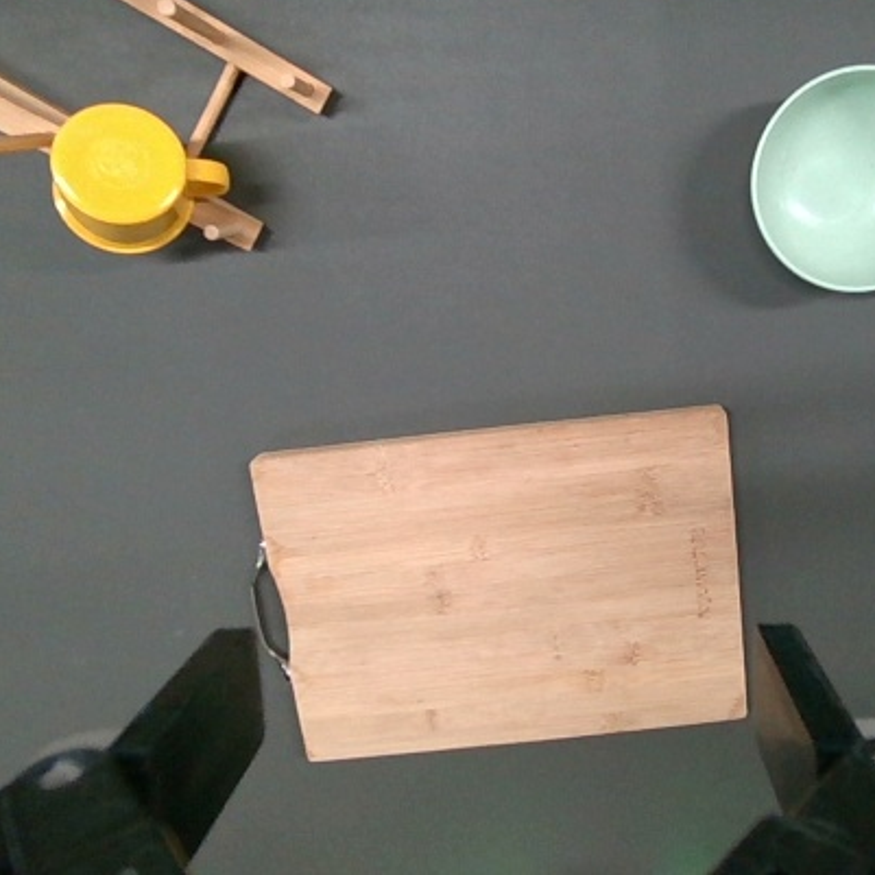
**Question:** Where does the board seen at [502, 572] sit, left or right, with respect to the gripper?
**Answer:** Pretty sure it's left.

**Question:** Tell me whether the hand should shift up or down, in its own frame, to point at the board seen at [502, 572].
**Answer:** The gripper should go down.

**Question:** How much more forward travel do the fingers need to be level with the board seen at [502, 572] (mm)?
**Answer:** It's 427 mm.

